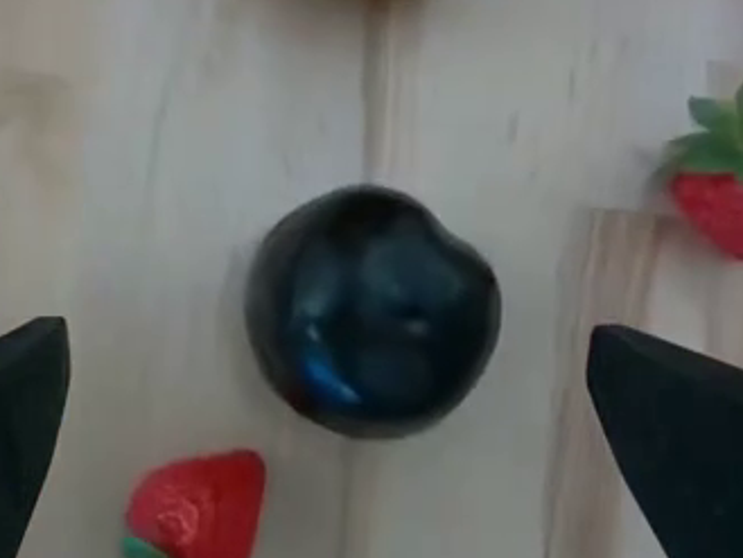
Question: Put a dot at the midpoint of the dark plum and the small strawberry located at [195, 516]: is the dark plum to the dot's right or left?
Answer: right

Question: In this photo, which edge of the small strawberry located at [195, 516] faces toward the dark plum: left or right?
Answer: right

Question: Which of the small strawberry located at [195, 516] or the dark plum sits with a smaller gap to the image's lower border?
Answer: the small strawberry

